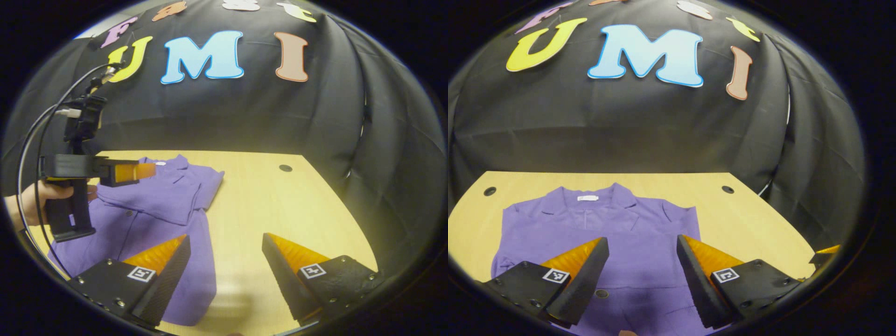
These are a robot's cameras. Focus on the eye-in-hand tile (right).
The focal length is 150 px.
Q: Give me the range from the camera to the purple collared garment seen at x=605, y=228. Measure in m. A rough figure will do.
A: I'd estimate 0.25 metres.
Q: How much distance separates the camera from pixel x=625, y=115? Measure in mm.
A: Around 428 millimetres.
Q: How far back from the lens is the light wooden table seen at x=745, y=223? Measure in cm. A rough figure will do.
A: It's roughly 37 centimetres from the lens.
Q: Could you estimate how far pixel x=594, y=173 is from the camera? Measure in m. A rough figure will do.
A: 0.50 metres or so.
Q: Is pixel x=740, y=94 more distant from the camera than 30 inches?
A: No.
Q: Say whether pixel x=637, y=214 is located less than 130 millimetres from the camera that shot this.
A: No.
